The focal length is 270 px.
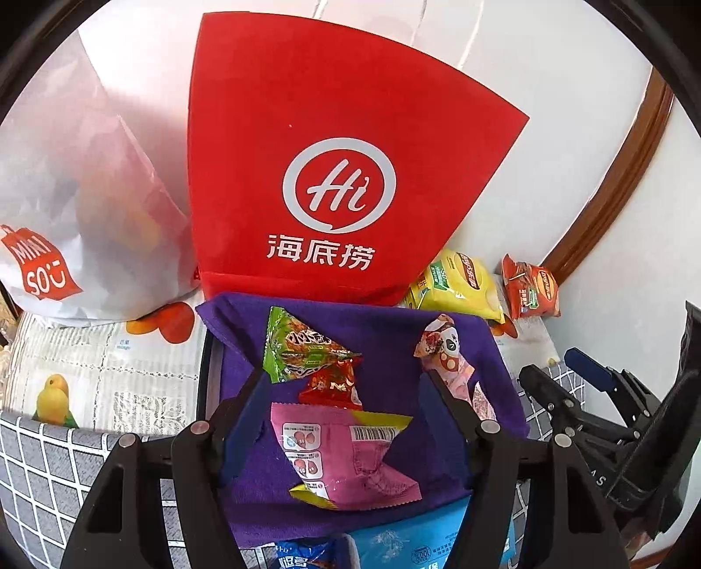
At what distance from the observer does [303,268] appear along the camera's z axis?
0.25 m

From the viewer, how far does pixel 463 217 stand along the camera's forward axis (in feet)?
0.70

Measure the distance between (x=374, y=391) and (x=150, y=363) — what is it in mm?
227

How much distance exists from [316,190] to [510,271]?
1.381 feet

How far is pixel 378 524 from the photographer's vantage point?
15.0cm

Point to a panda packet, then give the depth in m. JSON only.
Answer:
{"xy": [443, 346], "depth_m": 0.253}

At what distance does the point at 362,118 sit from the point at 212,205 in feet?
0.41

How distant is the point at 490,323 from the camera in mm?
397

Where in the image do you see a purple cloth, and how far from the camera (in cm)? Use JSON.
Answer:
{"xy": [386, 333], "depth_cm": 29.9}

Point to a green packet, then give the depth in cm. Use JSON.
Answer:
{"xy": [302, 346], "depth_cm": 20.6}

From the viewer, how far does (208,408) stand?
191mm

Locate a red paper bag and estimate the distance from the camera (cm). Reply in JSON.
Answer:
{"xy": [333, 153], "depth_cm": 16.1}

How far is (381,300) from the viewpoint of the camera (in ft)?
0.98

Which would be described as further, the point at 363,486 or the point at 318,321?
the point at 318,321

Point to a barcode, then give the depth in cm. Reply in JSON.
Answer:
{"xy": [374, 433], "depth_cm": 18.1}

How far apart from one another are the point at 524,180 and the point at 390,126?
34.5 centimetres

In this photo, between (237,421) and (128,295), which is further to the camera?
(128,295)

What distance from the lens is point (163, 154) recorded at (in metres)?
0.22

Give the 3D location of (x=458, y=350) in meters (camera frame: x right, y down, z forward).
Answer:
(0.116, 0.048, 0.260)

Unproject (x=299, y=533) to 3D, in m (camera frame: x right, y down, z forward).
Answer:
(-0.032, 0.160, 0.136)

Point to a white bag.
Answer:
(88, 197)

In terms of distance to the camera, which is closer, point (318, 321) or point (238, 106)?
point (238, 106)

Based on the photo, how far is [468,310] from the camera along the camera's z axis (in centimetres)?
34.7
